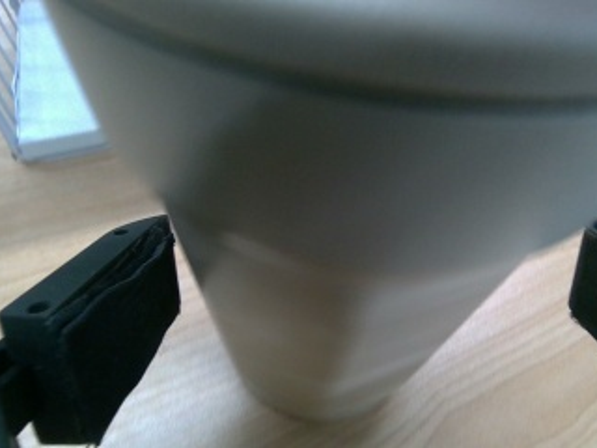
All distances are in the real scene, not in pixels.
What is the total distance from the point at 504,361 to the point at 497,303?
0.026 metres

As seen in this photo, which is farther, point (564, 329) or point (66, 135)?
point (66, 135)

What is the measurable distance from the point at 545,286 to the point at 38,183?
0.244m

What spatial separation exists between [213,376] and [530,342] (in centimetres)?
12.6

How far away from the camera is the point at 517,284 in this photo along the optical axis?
0.575ft

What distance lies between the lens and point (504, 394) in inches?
5.71

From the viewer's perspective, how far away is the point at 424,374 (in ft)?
0.491

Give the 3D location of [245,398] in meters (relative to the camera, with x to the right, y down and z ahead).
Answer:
(-0.018, 0.061, 0.143)

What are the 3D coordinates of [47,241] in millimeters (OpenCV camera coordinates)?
(-108, 8, 182)

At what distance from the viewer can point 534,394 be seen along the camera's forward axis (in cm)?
14.5

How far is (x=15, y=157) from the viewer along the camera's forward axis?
20.6cm

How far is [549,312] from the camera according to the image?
16.7 centimetres

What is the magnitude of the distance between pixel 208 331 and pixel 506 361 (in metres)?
0.118

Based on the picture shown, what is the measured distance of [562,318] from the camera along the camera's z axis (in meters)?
0.165

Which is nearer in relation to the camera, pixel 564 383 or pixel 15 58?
pixel 564 383

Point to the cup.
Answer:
[357,187]

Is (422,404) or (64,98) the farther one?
(64,98)

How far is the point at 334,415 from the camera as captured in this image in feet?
0.434
